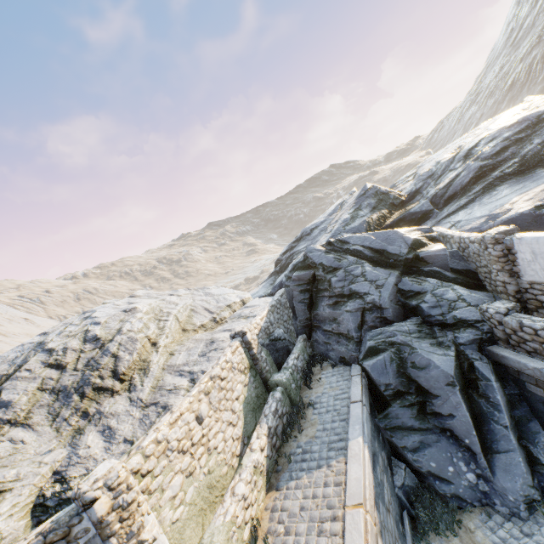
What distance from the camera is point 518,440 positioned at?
7523mm

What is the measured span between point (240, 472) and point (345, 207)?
16.6 m

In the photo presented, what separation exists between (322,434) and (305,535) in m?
2.58

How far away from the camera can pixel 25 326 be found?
184ft

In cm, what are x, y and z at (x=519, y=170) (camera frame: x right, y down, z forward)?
(1297, -532, 1424)

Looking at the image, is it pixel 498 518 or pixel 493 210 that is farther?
pixel 493 210

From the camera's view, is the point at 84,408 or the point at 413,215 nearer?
the point at 84,408

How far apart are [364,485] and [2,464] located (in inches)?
406

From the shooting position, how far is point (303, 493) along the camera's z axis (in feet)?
21.0

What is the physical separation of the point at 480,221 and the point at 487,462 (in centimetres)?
938

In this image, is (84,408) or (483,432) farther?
(84,408)

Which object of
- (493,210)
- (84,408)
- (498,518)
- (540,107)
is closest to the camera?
(498,518)

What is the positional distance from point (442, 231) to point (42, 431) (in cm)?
1742

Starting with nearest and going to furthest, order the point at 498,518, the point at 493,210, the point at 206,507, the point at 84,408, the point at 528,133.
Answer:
the point at 206,507, the point at 498,518, the point at 84,408, the point at 493,210, the point at 528,133

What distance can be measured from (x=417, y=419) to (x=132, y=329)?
1285 centimetres

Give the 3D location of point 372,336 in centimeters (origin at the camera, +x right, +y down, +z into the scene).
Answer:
(363, 232, 981)

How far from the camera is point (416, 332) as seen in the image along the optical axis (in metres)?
9.12

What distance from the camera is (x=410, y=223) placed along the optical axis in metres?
16.3

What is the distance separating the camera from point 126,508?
4.60m

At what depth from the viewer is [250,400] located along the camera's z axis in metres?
9.02

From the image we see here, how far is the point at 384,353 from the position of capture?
9.11m

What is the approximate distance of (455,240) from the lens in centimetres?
1080

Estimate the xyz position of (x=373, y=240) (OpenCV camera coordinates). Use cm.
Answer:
(449, -137, 1202)
